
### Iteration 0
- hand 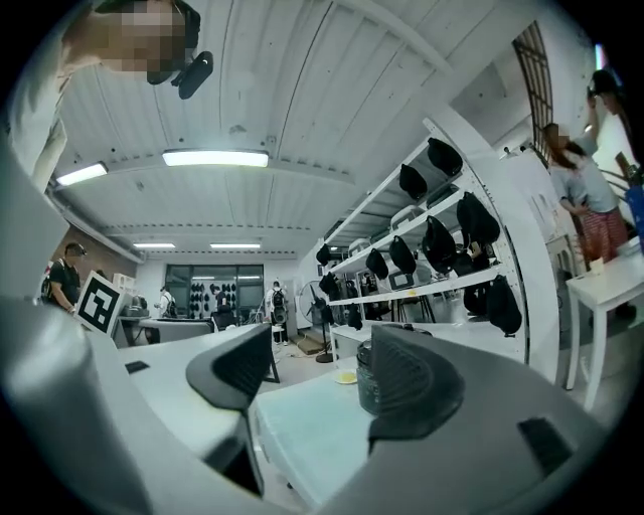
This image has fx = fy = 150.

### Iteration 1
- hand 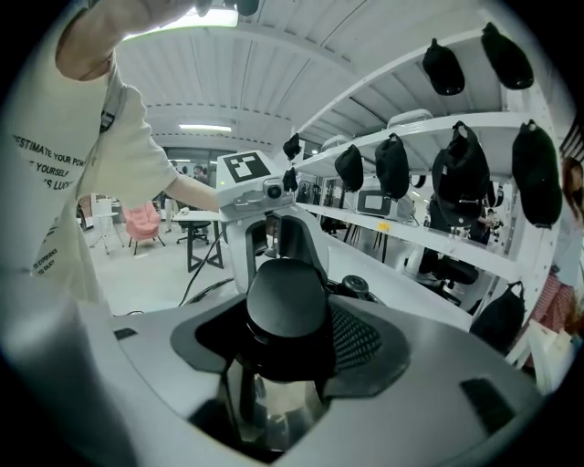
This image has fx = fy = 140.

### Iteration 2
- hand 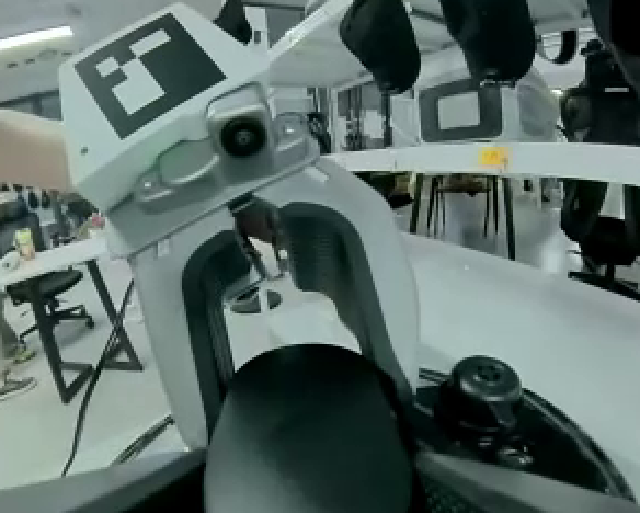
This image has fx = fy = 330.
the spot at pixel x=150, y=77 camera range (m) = 0.13
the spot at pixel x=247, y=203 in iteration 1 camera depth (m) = 0.17
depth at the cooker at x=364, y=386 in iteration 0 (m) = 0.34
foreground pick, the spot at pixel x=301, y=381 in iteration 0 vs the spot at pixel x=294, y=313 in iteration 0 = spot at pixel x=301, y=381 in iteration 0
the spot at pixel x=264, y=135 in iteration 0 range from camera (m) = 1.48
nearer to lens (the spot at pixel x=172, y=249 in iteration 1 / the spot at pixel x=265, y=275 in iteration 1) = spot at pixel x=265, y=275 in iteration 1
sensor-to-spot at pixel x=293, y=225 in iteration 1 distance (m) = 0.18
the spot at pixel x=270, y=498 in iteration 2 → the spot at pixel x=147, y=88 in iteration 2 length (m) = 0.15
